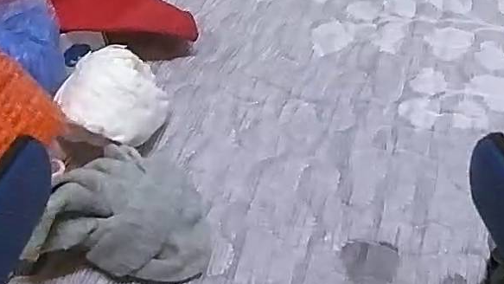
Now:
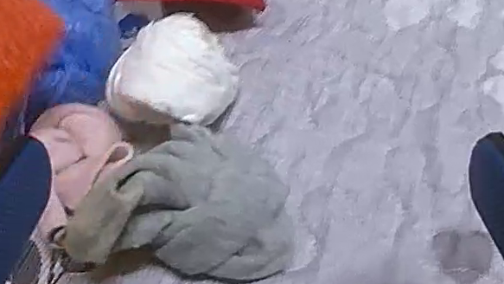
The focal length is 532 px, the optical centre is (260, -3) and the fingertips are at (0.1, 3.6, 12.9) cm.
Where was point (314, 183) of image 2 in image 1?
[234, 197]
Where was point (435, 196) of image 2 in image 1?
[345, 211]
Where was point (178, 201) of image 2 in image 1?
[101, 210]
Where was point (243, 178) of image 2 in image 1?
[159, 189]
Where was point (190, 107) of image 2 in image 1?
[119, 129]
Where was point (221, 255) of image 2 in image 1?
[141, 258]
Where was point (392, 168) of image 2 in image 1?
[306, 184]
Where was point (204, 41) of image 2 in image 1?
[135, 70]
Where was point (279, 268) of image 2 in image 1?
[198, 272]
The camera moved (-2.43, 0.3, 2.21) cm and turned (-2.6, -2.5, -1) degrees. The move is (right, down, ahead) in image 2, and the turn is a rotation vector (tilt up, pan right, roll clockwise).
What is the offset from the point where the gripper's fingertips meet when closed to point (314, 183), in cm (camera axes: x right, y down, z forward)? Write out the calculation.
Match in image 1: (234, 197)
Lens distortion: noticeable, but triangulation still works here
With the camera's turn undone = (234, 197) rotated by (2.6, 2.5, 1) degrees = (254, 169)
Disparity in x = 254 - 314 = -60 px
Pixels from centre = 254 - 260 = -6 px
Depth = (focal length · move right - pixels from centre · move ahead) / disparity = (532 · (-2.43) - (-6) · 2.21) / (-60) = (-1292.76 - (-13.26)) / (-60) = -1279.5 / (-60) = 21.3 cm
Right of the camera ≈ 2.2 cm
Down from the camera ≈ 7.8 cm
From the fingertips = (right, down, depth) - fingertips = (2.2, 7.8, 21.3) - (0.1, 3.6, 12.9) = (2.1, 4.2, 8.4) cm
Between the fingers? no
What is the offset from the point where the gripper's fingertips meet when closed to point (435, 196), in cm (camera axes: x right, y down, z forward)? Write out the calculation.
Match in image 1: (345, 211)
Lens distortion: too large to triangulate
Depth ≈ 18.9 cm
Right of the camera ≈ 6.8 cm
Down from the camera ≈ 7.8 cm
From the fingertips = (right, down, depth) - fingertips = (6.8, 7.8, 18.9) - (0.1, 3.6, 12.9) = (6.7, 4.2, 6.0) cm
Between the fingers? no
